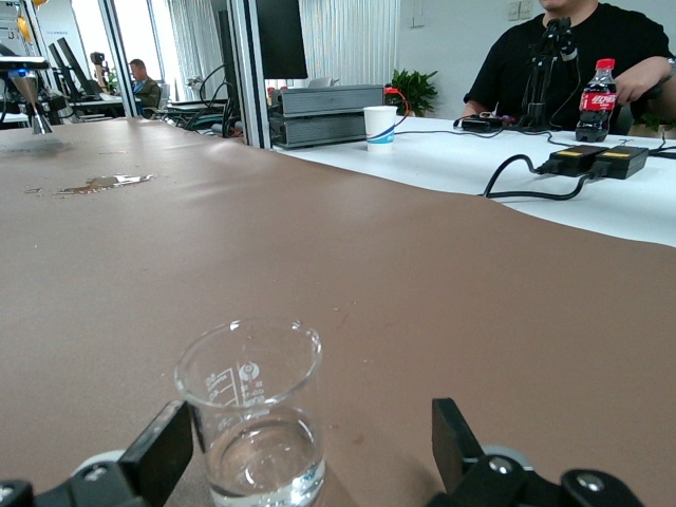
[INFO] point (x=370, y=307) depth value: 28 centimeters.
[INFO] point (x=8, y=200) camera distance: 57 centimeters.
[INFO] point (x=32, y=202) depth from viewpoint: 55 centimeters.
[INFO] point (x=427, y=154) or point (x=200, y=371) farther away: Point (x=427, y=154).
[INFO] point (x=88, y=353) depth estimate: 24 centimeters.
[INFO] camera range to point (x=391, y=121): 81 centimeters.
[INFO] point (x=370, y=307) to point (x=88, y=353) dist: 18 centimeters.
